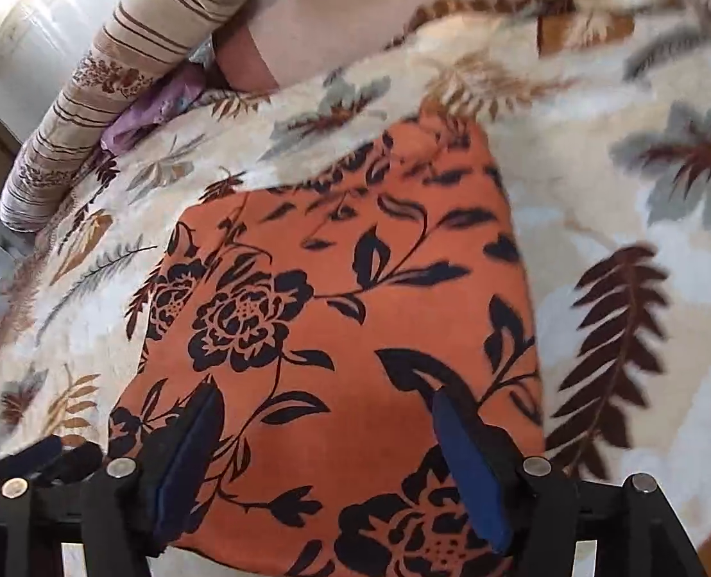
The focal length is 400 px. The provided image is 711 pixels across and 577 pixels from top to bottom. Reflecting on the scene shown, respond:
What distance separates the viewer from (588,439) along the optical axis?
0.153m

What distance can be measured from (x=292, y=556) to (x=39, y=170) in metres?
0.774

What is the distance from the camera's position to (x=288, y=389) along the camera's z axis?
0.588ft

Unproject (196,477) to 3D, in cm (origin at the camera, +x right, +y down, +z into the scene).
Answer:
(-3.9, 4.8, 8.4)

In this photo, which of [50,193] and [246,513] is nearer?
[246,513]

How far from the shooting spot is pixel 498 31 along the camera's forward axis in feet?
1.271

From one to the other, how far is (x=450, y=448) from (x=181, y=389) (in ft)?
0.546

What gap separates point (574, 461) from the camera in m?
0.149

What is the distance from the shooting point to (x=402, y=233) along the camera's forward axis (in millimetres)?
210

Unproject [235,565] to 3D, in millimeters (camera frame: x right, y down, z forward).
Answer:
(-50, 123, 136)

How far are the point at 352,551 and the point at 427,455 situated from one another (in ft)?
0.155

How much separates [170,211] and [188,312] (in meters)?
0.260

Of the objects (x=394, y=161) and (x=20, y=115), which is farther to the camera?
(x=20, y=115)

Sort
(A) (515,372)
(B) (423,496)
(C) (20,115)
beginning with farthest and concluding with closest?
(C) (20,115) > (A) (515,372) > (B) (423,496)

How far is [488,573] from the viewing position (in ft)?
0.356

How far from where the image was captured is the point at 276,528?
13.9 cm

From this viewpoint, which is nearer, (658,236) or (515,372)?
(515,372)

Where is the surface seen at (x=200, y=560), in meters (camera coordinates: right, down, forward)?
(-0.085, 0.157, 0.173)

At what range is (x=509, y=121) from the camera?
0.982 ft

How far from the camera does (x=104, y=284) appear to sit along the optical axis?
408 mm

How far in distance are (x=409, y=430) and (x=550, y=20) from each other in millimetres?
482

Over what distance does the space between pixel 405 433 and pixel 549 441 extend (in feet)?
0.245

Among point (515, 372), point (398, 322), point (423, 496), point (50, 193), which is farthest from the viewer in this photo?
point (50, 193)
